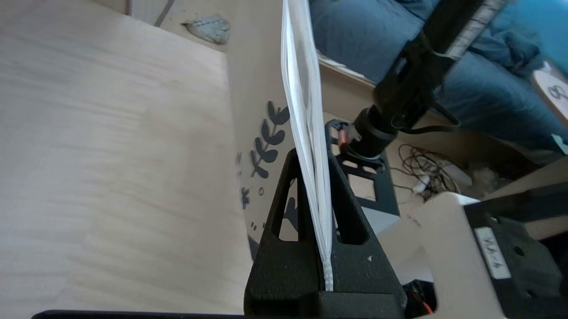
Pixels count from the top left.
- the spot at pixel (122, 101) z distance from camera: 25cm
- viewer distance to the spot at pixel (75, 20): 28cm
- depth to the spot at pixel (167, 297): 18cm
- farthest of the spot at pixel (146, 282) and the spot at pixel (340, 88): the spot at pixel (340, 88)
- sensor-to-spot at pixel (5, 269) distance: 16cm
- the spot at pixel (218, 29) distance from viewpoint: 170cm
